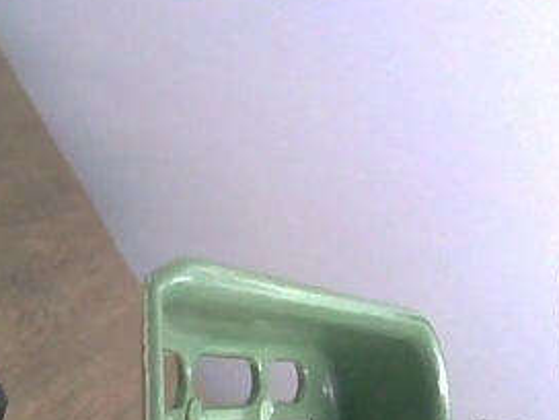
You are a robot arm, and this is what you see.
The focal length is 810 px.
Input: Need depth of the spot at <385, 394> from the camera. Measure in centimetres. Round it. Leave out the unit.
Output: 15
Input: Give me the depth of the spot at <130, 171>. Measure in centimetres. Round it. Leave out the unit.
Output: 70
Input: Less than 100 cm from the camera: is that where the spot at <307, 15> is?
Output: yes
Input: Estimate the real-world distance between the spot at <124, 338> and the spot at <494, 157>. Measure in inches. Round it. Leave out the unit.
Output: 13
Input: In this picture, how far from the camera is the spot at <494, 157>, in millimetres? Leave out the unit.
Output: 665
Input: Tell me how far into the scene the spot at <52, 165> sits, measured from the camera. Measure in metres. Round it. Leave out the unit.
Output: 0.62
